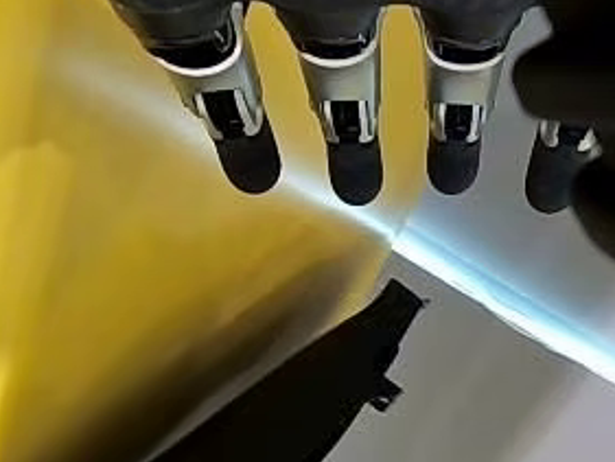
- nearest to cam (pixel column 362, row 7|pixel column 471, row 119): Pixel column 362, row 7.
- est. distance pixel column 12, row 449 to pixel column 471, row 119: 0.16 m.
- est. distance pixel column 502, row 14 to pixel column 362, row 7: 0.03 m.
